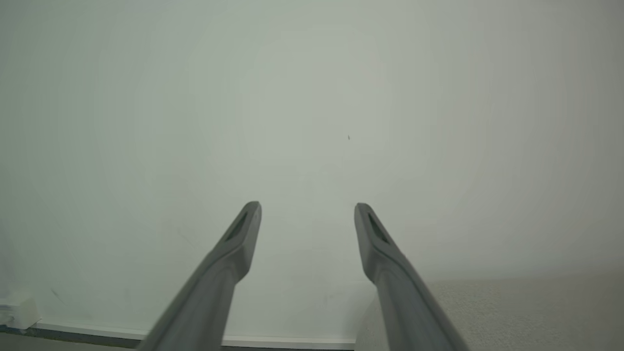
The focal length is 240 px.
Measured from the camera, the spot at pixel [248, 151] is 51.5cm away.
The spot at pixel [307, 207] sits 53.7cm from the camera.
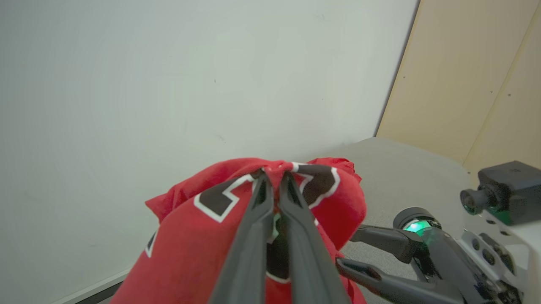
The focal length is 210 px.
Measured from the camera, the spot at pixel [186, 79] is 50.1cm away.
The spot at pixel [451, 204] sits 59.2cm from the camera.
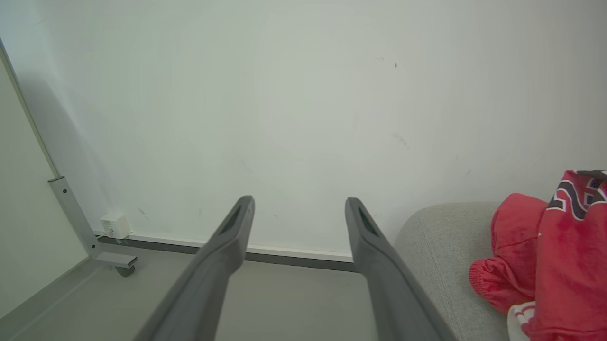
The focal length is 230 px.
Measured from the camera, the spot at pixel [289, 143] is 60.7cm away.
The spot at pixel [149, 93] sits 64.4cm from the camera.
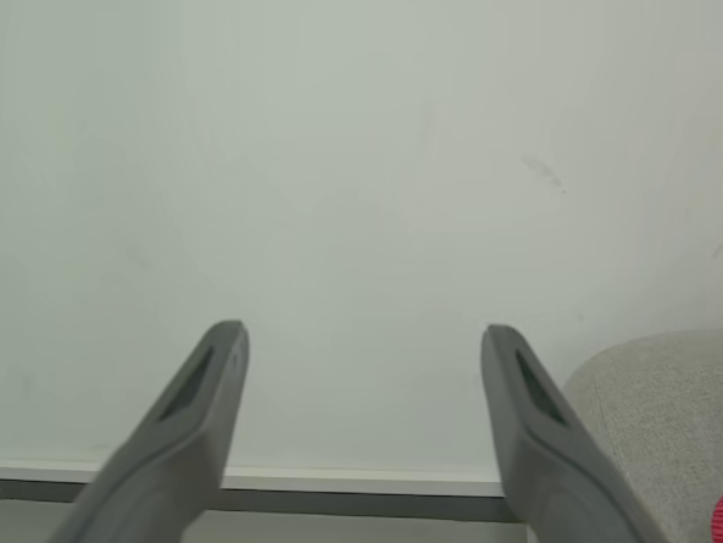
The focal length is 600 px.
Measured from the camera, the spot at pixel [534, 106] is 51.8cm away.
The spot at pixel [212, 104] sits 56.2cm from the camera.
